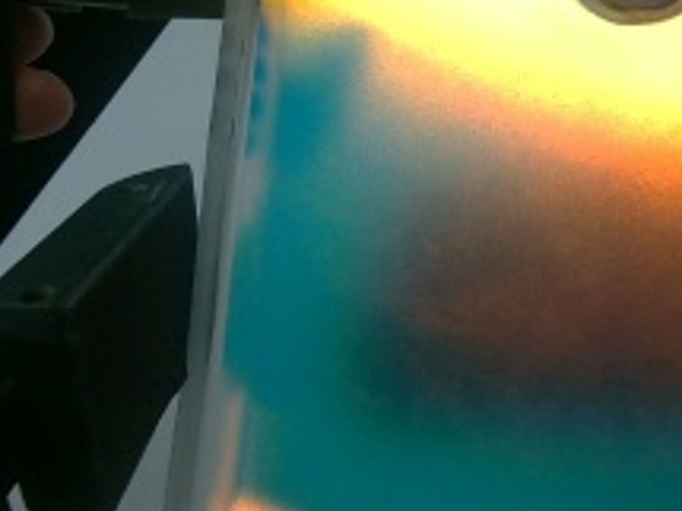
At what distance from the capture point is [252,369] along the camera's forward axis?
0.083 m

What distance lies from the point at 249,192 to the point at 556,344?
0.041 m

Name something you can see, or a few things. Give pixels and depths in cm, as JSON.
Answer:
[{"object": "case", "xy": [486, 233], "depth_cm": 7.9}]

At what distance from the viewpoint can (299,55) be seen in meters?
0.090

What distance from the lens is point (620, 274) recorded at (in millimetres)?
75

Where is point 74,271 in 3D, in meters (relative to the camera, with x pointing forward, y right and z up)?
(0.069, -0.025, -0.001)

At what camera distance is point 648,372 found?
72mm

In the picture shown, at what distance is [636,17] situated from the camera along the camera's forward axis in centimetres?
8.0

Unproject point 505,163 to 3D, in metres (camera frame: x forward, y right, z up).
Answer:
(0.080, 0.020, 0.011)

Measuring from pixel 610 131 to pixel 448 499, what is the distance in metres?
0.046

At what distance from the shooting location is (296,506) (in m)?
0.079

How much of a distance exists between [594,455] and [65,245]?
59 mm

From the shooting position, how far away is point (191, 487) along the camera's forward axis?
0.272 ft

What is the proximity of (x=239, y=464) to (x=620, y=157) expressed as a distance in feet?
0.185

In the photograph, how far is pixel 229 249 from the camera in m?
0.086
